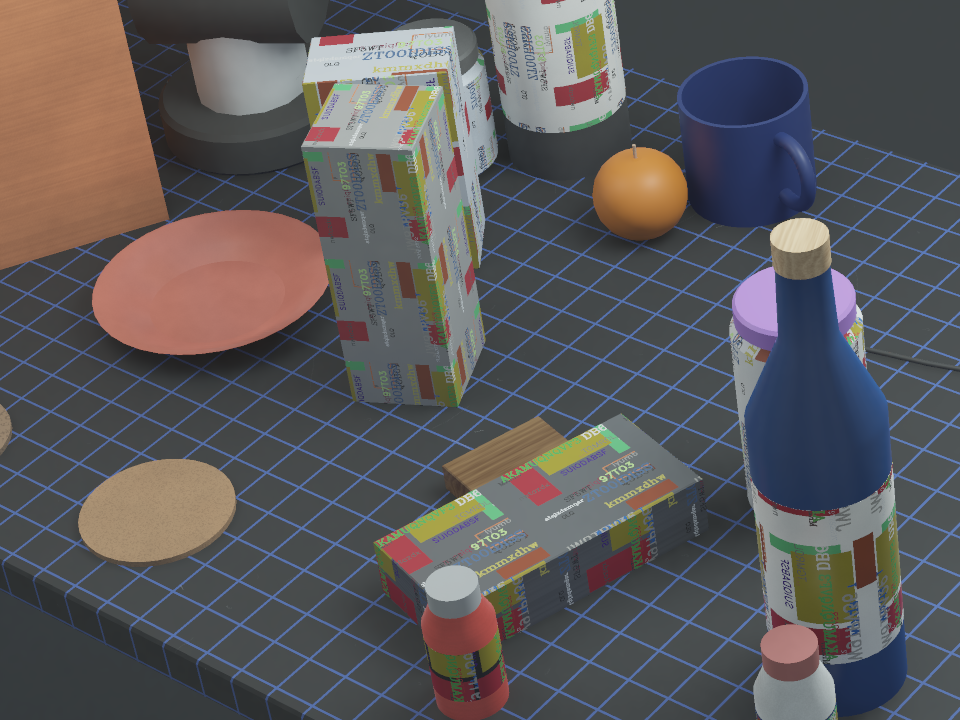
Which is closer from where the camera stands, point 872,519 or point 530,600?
point 872,519

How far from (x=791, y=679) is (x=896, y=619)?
0.110 m

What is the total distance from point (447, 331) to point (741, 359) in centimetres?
24.4

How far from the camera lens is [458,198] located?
1.985 meters

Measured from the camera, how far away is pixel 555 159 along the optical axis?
2189 mm

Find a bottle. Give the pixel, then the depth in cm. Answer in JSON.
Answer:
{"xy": [793, 678], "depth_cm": 163.3}

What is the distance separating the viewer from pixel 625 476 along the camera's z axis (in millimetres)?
1864

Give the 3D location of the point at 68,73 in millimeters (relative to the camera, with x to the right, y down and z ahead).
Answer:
(-281, -196, 2139)

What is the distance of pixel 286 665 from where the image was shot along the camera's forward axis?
183.3 cm

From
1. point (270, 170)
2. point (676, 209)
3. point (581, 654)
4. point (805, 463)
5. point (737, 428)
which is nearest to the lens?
point (805, 463)

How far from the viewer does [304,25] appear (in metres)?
2.213

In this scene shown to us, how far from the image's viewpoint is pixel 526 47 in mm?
2137

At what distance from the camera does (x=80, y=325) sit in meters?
2.138

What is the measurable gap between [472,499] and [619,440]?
99mm

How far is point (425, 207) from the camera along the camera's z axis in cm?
192.0

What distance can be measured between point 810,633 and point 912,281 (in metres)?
0.464

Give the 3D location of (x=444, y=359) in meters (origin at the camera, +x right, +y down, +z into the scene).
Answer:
(-0.023, 0.000, 1.984)

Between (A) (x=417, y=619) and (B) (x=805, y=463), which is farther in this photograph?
(A) (x=417, y=619)
